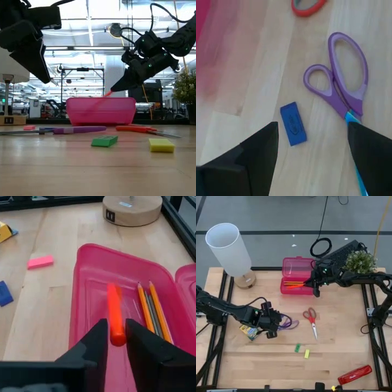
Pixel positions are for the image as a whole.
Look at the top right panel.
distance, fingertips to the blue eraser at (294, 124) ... 3.9in.
